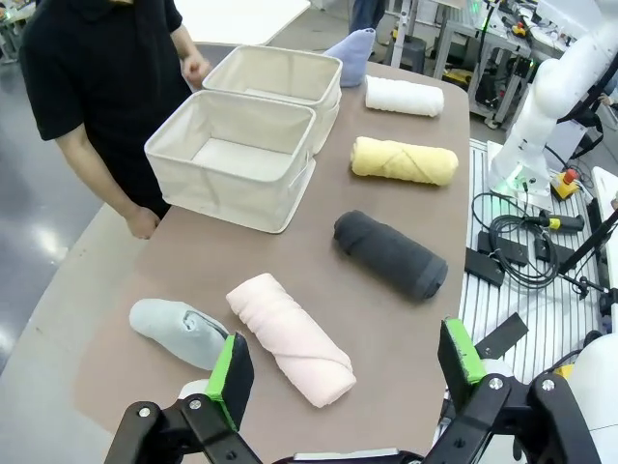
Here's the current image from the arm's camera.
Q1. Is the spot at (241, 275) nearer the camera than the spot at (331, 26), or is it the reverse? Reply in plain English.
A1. The spot at (241, 275) sits closer.

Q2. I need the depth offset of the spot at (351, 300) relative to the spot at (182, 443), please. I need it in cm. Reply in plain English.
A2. 49.7 cm, approximately.

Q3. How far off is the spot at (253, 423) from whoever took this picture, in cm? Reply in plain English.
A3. I'd estimate 46.7 cm.

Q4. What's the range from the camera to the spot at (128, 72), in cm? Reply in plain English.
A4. 61.6 cm from the camera.

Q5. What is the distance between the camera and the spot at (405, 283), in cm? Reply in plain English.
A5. 55.8 cm.

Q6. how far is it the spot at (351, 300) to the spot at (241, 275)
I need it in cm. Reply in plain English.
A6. I get 19.5 cm.

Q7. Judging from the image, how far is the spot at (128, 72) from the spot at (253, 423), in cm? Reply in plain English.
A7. Around 70.8 cm.

